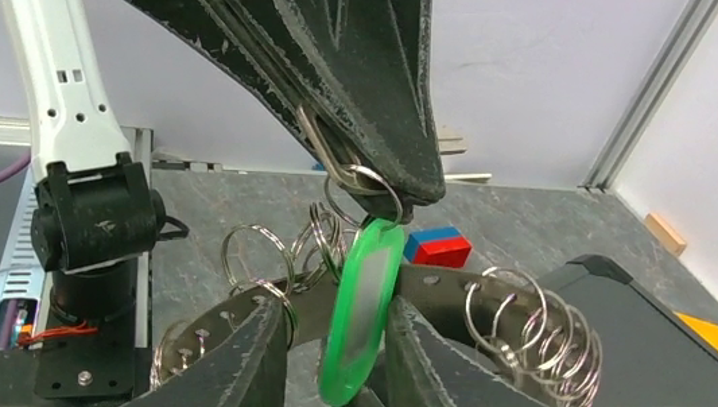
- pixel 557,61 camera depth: 84.8 centimetres
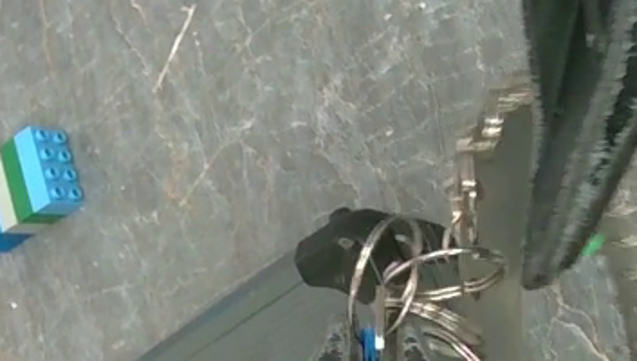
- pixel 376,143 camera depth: 48.8 centimetres
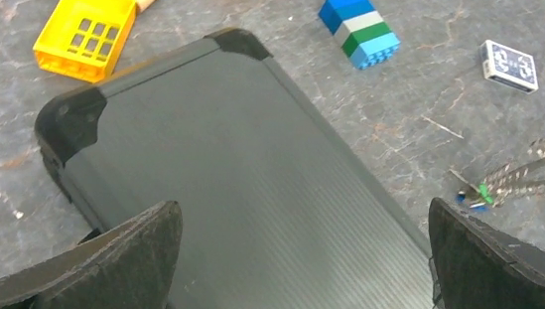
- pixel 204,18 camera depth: 52.5 centimetres
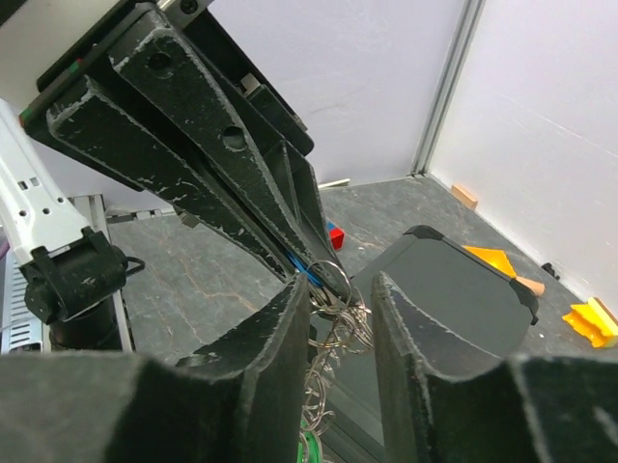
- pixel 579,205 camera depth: 71.0 centimetres
